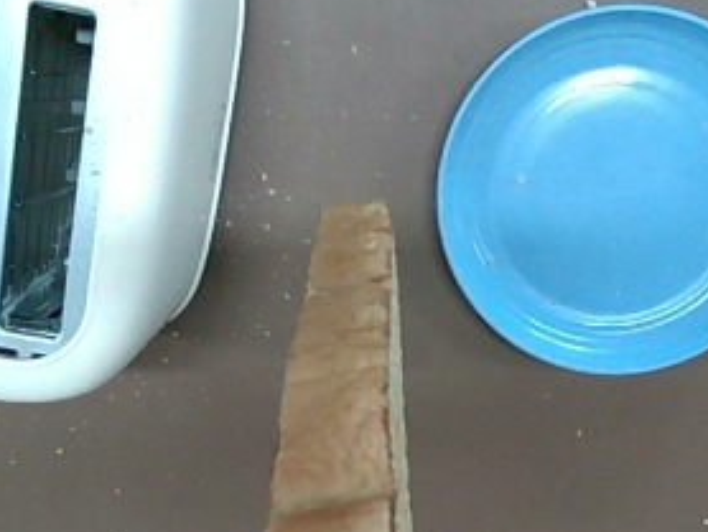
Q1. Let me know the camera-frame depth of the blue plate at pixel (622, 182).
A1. 53.5 cm

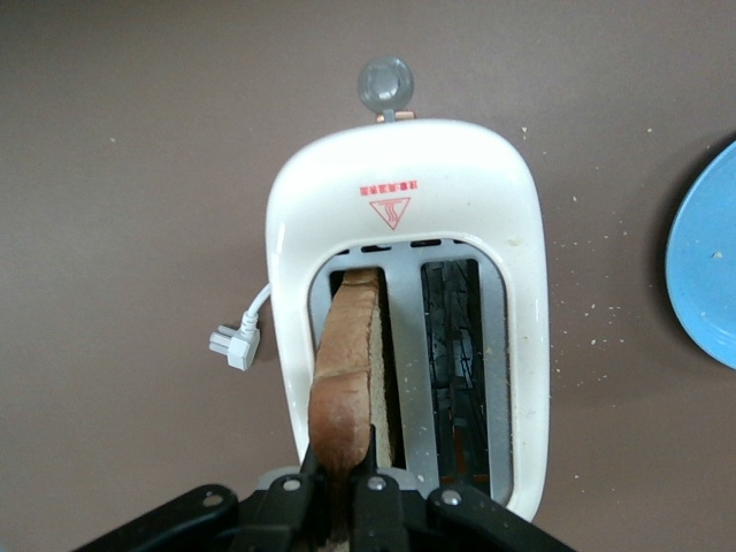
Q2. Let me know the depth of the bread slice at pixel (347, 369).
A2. 14.3 cm

